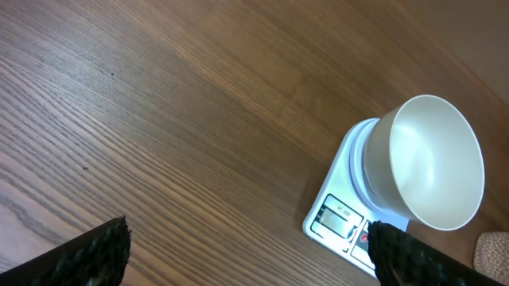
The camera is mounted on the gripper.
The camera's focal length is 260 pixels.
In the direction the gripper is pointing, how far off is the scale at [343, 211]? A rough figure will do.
20 cm
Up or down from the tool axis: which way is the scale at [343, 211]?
down
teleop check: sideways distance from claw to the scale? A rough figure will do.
right 12 cm
